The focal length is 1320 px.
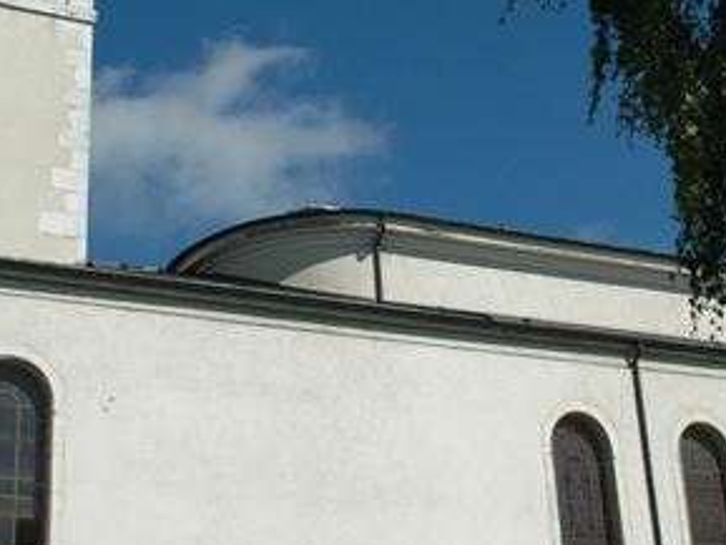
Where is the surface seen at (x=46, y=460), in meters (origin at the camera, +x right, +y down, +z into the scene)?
(-3.52, 2.09, 14.83)

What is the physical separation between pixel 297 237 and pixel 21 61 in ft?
16.7

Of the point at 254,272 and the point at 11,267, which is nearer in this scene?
the point at 11,267

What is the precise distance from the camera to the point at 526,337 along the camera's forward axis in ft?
61.0

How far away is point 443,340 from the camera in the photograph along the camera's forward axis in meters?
18.0

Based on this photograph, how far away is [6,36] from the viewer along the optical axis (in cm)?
1988

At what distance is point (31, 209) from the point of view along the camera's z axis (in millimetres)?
19115

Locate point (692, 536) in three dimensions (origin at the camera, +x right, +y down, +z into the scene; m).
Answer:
(4.65, 3.72, 18.83)

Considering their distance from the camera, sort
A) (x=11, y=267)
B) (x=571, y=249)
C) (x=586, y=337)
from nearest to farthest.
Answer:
(x=11, y=267) < (x=586, y=337) < (x=571, y=249)

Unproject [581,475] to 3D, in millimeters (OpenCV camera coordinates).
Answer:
(3043, 2824, 18509)

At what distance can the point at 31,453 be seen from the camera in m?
14.9

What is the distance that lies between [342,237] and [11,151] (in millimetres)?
5300

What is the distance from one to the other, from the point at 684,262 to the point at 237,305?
7429mm

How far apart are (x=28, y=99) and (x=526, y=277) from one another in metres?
8.63

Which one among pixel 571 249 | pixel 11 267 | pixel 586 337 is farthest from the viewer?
pixel 571 249

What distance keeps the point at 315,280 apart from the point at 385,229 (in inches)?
54.5

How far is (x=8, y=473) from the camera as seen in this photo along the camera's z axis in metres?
14.7

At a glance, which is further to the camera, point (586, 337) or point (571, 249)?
point (571, 249)

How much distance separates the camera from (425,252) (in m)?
21.5

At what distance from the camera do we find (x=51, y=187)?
63.4ft

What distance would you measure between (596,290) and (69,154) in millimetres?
9244

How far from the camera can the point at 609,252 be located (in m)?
22.9

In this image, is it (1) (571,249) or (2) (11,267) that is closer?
(2) (11,267)
